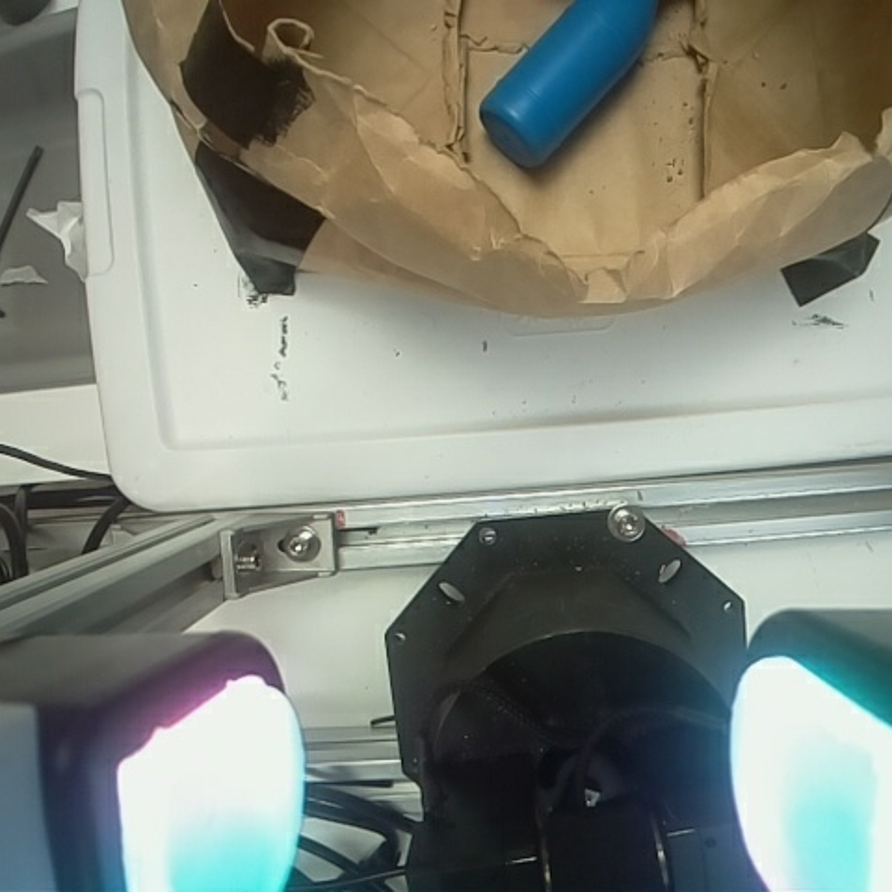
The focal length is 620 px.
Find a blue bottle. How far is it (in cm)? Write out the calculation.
Location: (591, 45)
Opposite edges: (541, 40), (602, 97)
Size in pixels = √((602 − 541)² + (97 − 40)²) = 83 px
Actual size ≈ 3.5 cm
Distance from the camera = focal length × actual size ÷ size in pixels = 620 × 3.5 ÷ 83 = 26.1 cm
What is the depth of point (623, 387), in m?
0.279
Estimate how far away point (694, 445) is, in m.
0.276
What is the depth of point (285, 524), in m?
0.285
